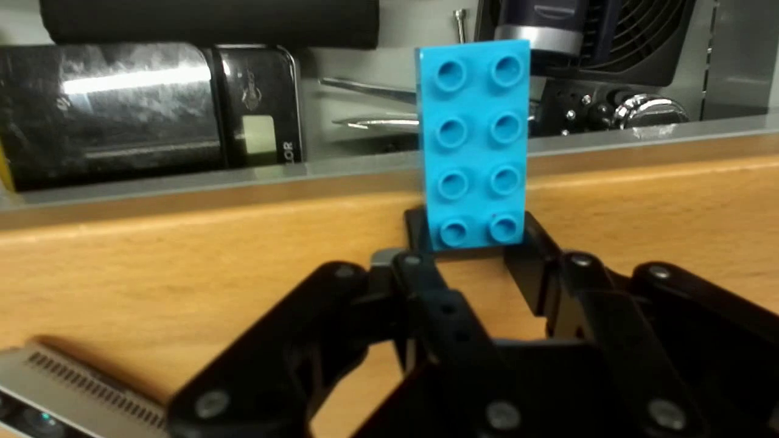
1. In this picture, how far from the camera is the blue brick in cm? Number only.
14.3
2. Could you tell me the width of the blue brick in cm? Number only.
3.4
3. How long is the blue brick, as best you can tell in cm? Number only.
6.5
